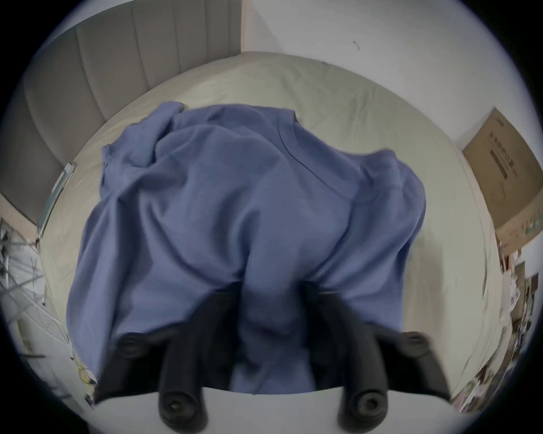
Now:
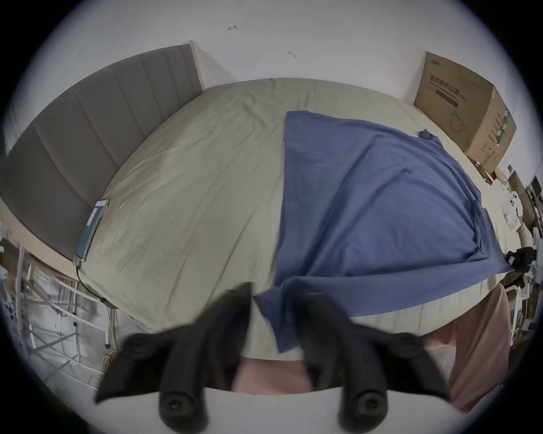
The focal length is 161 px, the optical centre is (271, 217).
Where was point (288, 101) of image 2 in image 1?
[341, 91]
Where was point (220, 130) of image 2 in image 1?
[234, 98]
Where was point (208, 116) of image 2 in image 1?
[230, 77]
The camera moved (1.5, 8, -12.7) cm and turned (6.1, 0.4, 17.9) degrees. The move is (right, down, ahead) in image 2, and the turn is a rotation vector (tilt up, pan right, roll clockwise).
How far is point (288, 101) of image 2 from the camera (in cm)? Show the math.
In image 1: (341, 91)
Lens distortion: too large to triangulate
Depth ≈ 45.3 cm
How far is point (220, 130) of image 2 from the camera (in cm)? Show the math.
In image 1: (234, 98)
Lens distortion: too large to triangulate
Depth ≈ 36.2 cm
